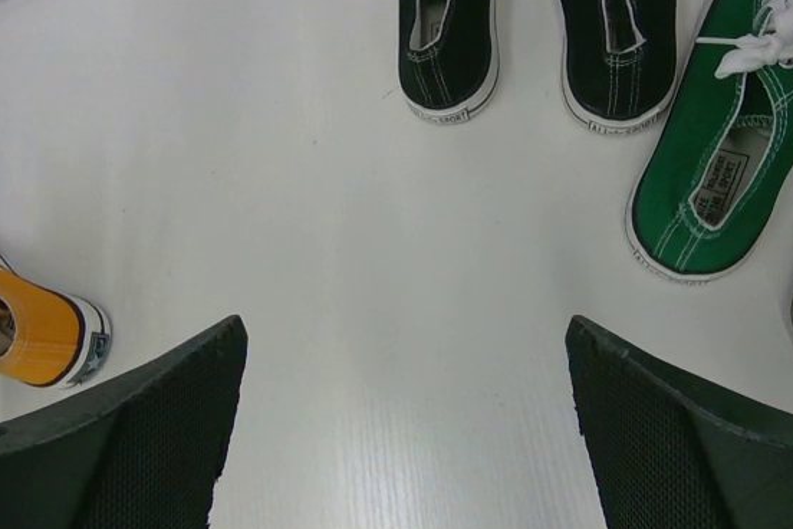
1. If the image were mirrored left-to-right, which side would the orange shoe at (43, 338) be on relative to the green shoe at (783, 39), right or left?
right
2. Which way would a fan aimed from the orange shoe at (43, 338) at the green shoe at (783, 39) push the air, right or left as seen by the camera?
right
